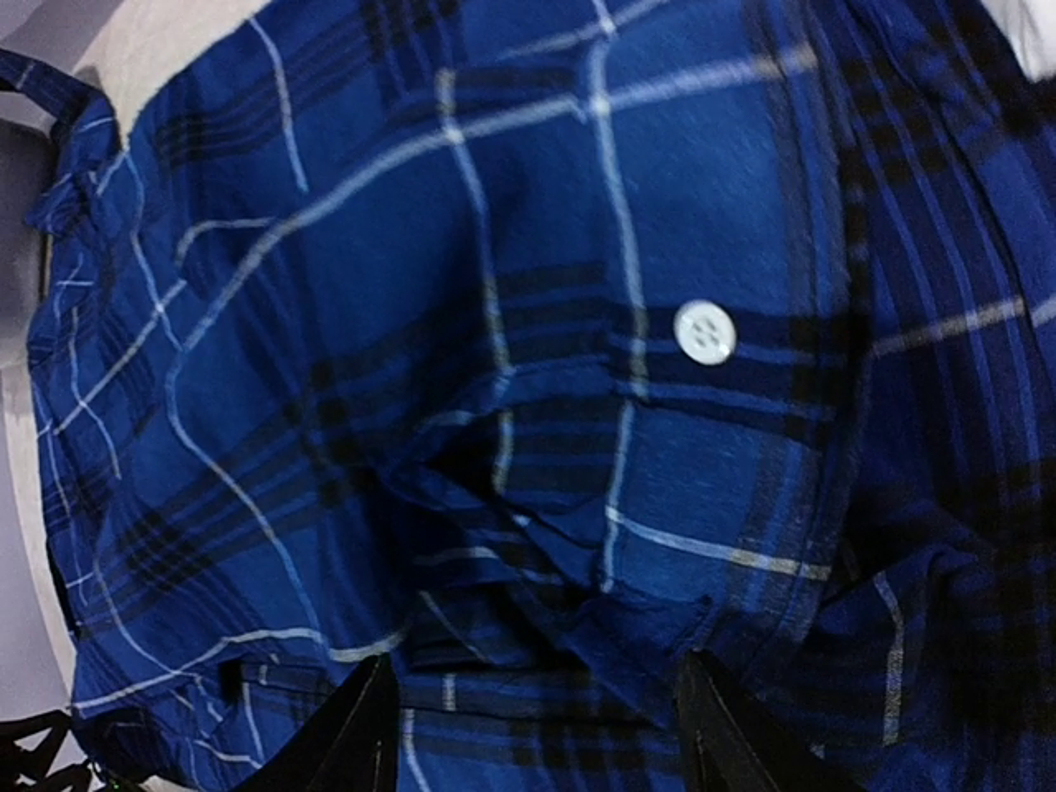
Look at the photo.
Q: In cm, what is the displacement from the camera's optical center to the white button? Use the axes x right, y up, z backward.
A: [3.6, 1.3, -11.2]
